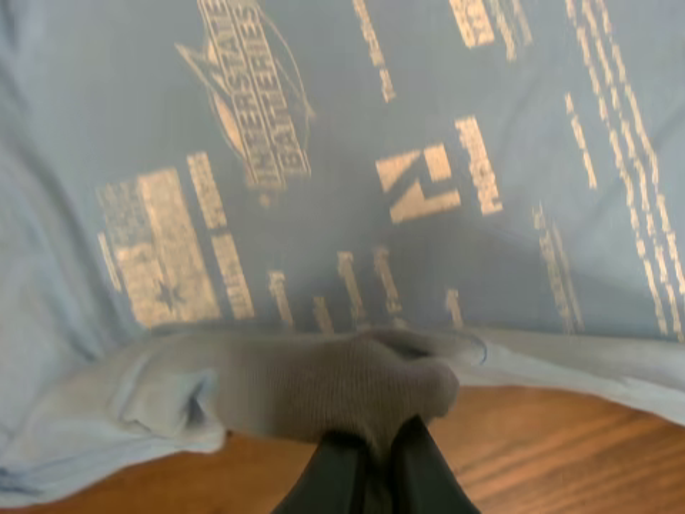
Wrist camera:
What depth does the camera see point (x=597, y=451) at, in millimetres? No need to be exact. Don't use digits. Two hundred fifty-eight millimetres.
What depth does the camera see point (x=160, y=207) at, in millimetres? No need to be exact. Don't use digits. Two hundred eighty-one millimetres.
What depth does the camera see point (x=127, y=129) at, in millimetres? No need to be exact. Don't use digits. Two hundred eighty-three millimetres.
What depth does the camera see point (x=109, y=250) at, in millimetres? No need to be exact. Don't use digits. Two hundred eighty-three millimetres.
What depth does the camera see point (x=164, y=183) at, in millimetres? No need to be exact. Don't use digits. Two hundred eighty-one millimetres.
